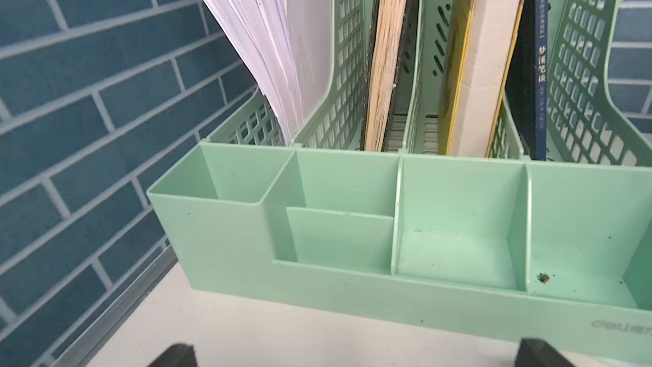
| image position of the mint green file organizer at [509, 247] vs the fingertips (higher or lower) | Higher. |
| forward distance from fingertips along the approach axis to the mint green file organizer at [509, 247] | 4.8 inches. |
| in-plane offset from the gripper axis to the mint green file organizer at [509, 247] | 4.3 inches to the right, 2.9 inches down. |
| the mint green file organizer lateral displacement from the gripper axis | 4.3 inches to the right. |
